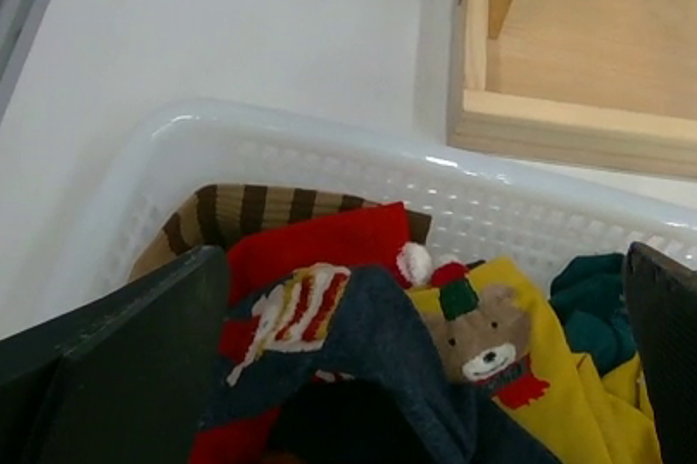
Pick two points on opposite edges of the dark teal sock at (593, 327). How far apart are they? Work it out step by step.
Real span ≈ 6.1 cm
Opposite edges: (584, 255), (599, 370)
Span in the image = √((599 − 584)² + (370 − 255)²) = 116 px
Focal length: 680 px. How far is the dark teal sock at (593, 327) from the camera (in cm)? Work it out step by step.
Distance from the camera = focal length × real span ÷ span in the image = 680 × 6.1 ÷ 116 = 35.8 cm
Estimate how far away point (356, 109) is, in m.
0.455
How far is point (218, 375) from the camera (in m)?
0.272
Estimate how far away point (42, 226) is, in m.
0.391
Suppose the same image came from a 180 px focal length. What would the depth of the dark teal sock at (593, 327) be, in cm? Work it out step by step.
Distance from the camera = focal length × real span ÷ span in the image = 180 × 6.1 ÷ 116 = 9.5 cm
